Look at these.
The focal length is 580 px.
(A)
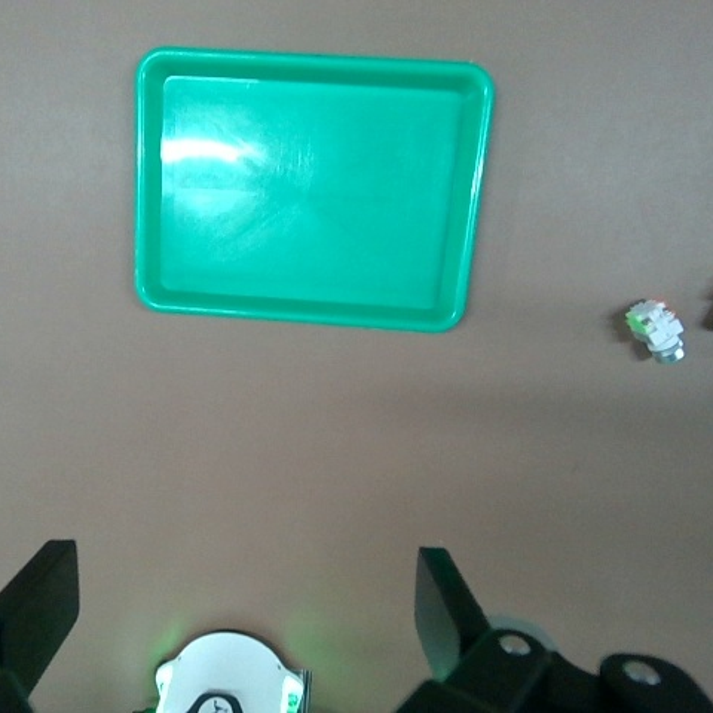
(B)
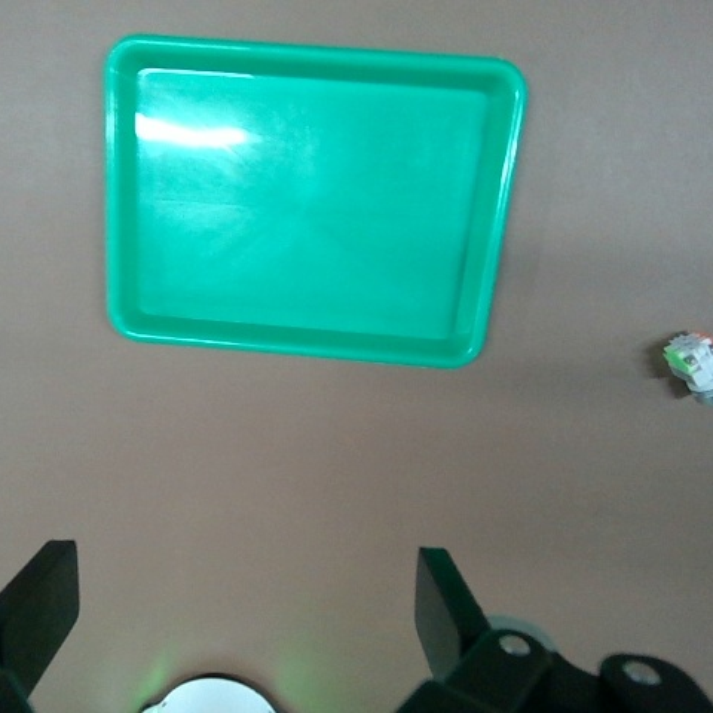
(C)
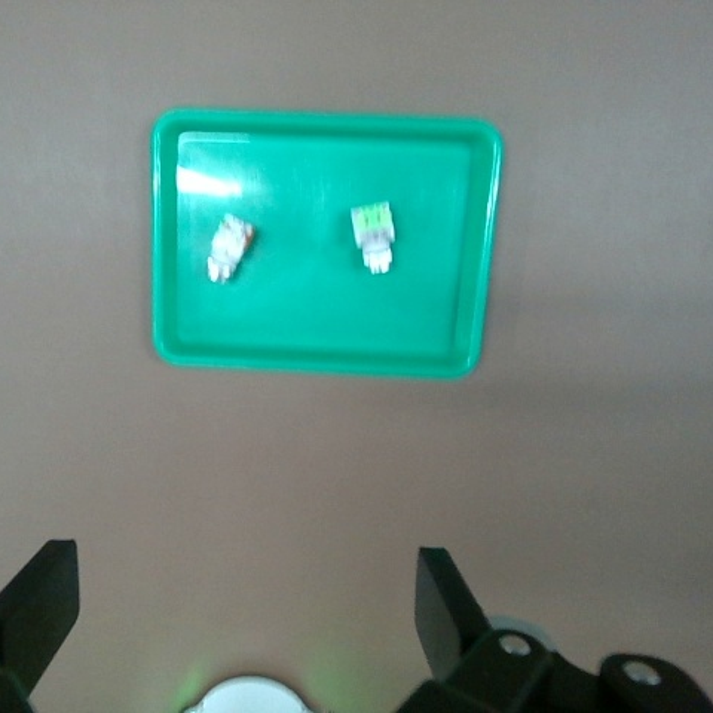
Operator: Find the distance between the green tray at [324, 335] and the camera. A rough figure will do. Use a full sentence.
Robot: The green tray at [324, 335] is at a depth of 61 centimeters.
